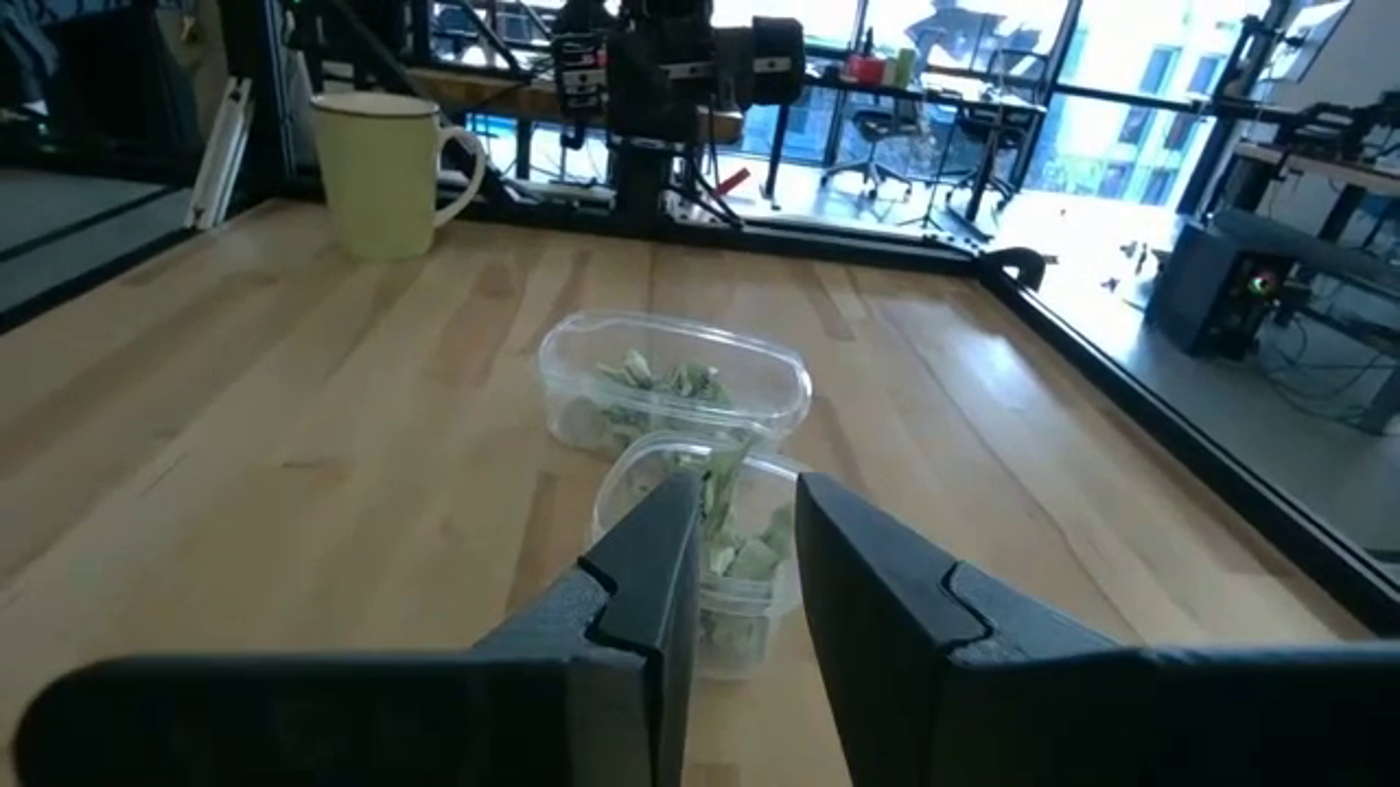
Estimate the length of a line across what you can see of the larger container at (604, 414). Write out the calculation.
True size ~ 14.1 cm
Edges: (543, 383), (810, 383)
Apparent size = 810 - 543 = 267 px
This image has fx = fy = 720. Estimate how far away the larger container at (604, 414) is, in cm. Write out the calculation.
Depth = focal length * true size / apparent size = 720 * 14.1 / 267 = 38.0 cm
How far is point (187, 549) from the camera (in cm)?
28.4
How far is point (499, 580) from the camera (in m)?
0.293
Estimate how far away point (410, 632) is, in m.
0.264
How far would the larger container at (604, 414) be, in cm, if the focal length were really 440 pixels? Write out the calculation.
Depth = focal length * true size / apparent size = 440 * 14.1 / 267 = 23.2 cm
